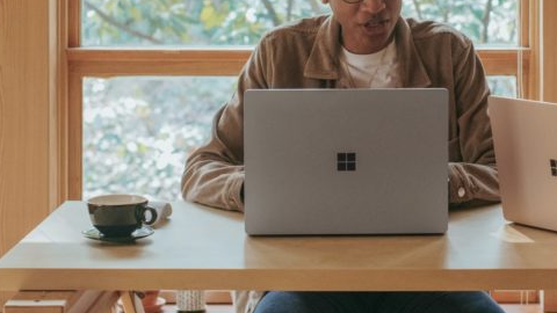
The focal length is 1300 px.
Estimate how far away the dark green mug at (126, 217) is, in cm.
215.6
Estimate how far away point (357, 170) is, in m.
2.115
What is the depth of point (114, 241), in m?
2.170
